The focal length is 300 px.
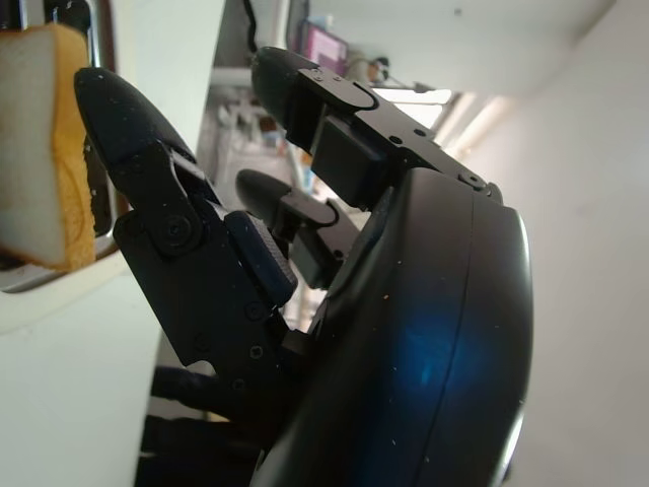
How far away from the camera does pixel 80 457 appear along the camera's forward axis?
389 mm

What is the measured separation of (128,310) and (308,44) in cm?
133.9

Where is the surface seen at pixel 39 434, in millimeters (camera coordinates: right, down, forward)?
(-290, 208, 310)

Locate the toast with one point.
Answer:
[46, 152]

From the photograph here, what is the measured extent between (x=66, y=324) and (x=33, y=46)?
318 mm

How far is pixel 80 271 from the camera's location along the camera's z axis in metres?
0.144

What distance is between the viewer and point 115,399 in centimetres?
45.6

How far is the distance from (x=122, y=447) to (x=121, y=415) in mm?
70

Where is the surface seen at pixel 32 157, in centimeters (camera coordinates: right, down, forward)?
(-11.4, -3.3, 12.2)

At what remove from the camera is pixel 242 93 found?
2.430m

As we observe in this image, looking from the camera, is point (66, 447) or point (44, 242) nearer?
point (44, 242)

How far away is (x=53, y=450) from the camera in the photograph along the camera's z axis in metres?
0.337

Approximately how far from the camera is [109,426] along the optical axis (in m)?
0.449

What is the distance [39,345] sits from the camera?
29.6 cm

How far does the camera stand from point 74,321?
34.2cm

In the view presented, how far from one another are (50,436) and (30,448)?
2.8 cm
